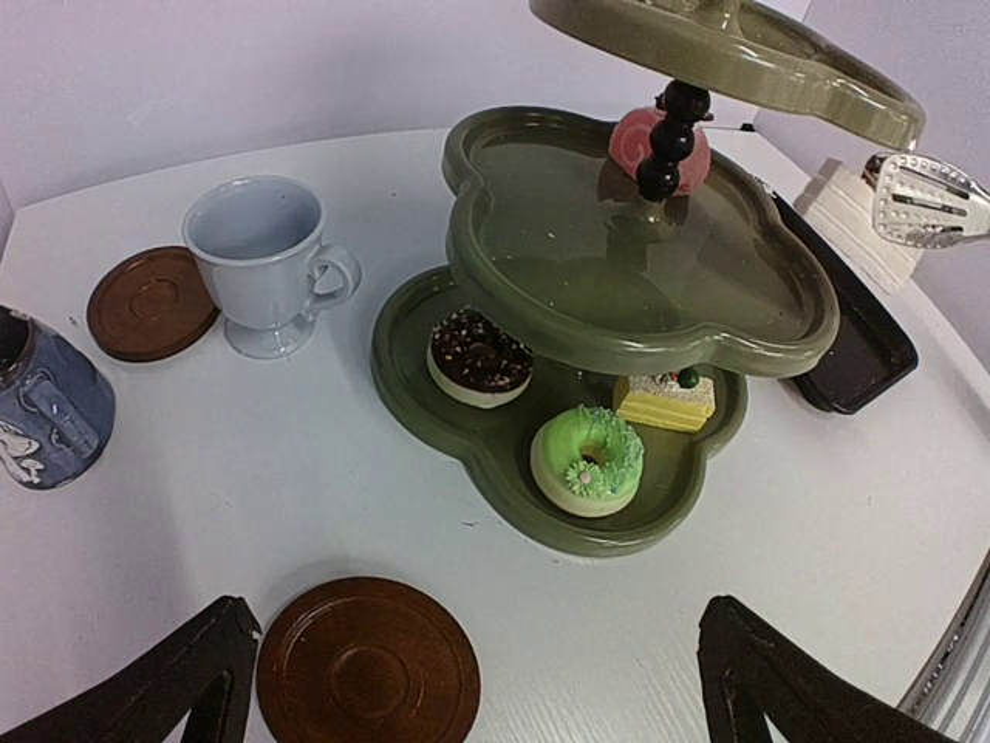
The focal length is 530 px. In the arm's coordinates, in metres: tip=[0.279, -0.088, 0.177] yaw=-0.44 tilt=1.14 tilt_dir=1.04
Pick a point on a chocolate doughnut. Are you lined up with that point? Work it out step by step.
Chocolate doughnut: pixel (480, 364)
Going straight down, the gripper lands at: (414, 690)
Offset right in the image ≈ 0.028 m
Offset up in the image ≈ 0.190 m
Image right, in the arm's axes = (cos(yaw), sin(yaw)) = (cos(-0.44), sin(-0.44)) = (0.905, -0.426)
Image up, in the arm's axes = (-sin(yaw), cos(yaw)) = (0.426, 0.905)
Move = offset right × image right + offset up × image up = 0.028 × (0.905, -0.426) + 0.190 × (0.426, 0.905) = (0.106, 0.160) m
Goal = tip + move = (0.279, -0.088) + (0.106, 0.160) = (0.385, 0.072) m
Length of the move = √(0.106² + 0.160²) = 0.192 m
Lined up (within 0.02 m)? 0.192 ≥ 0.02, so no
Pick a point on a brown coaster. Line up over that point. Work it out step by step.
Brown coaster: pixel (152, 308)
Going straight down, the gripper lands at: (414, 690)
Offset right in the image ≈ -0.212 m
Offset up in the image ≈ 0.225 m
Image right, in the arm's axes = (cos(yaw), sin(yaw)) = (cos(-0.44), sin(-0.44)) = (0.905, -0.426)
Image up, in the arm's axes = (-sin(yaw), cos(yaw)) = (0.426, 0.905)
Move = offset right × image right + offset up × image up = -0.212 × (0.905, -0.426) + 0.225 × (0.426, 0.905) = (-0.096, 0.294) m
Goal = tip + move = (0.279, -0.088) + (-0.096, 0.294) = (0.183, 0.206) m
Length of the move = √((-0.096)² + 0.294²) = 0.309 m
Lined up before moving (within 0.02 m)? 0.309 ≥ 0.02, so no
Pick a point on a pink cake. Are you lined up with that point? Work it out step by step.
Pink cake: pixel (630, 138)
Going straight down, the gripper lands at: (414, 690)
Offset right in the image ≈ 0.099 m
Offset up in the image ≈ 0.280 m
Image right, in the arm's axes = (cos(yaw), sin(yaw)) = (cos(-0.44), sin(-0.44)) = (0.905, -0.426)
Image up, in the arm's axes = (-sin(yaw), cos(yaw)) = (0.426, 0.905)
Move = offset right × image right + offset up × image up = 0.099 × (0.905, -0.426) + 0.280 × (0.426, 0.905) = (0.209, 0.211) m
Goal = tip + move = (0.279, -0.088) + (0.209, 0.211) = (0.488, 0.123) m
Length of the move = √(0.209² + 0.211²) = 0.297 m
Lined up (within 0.02 m)? 0.297 ≥ 0.02, so no
